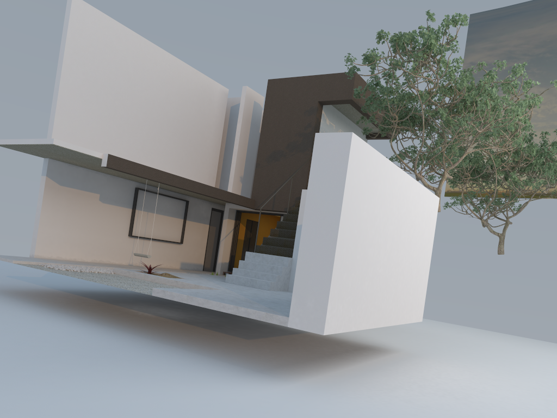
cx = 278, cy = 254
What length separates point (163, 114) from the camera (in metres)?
13.0

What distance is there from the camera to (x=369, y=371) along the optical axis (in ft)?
22.9

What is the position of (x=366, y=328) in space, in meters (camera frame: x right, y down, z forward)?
(1.21, 1.02, 6.64)

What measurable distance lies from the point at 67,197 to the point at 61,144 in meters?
2.47

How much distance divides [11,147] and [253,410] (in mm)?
8171

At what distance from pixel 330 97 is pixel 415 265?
248 inches

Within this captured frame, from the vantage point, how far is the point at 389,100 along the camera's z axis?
1054cm

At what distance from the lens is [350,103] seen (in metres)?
12.7

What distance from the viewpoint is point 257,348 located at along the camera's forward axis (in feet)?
24.6

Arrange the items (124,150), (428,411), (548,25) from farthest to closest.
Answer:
(548,25)
(124,150)
(428,411)

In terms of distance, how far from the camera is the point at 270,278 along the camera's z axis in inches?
397

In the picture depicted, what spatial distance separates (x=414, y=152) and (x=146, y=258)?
7778 millimetres

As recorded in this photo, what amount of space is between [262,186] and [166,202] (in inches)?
108

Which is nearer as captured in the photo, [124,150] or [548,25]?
[124,150]

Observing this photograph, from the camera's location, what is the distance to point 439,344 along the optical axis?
10998mm

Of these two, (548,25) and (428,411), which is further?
(548,25)

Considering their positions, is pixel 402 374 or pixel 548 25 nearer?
pixel 402 374

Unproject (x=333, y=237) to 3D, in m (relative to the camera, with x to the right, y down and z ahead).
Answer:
(0.64, -0.20, 5.55)

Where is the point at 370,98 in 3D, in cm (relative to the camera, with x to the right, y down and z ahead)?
(209, -355, 1097)

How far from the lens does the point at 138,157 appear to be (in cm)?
1250

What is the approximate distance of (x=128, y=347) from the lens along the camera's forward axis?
6.31 meters

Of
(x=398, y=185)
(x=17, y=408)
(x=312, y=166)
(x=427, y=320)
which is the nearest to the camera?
(x=17, y=408)

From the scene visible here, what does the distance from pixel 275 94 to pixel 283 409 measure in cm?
1084
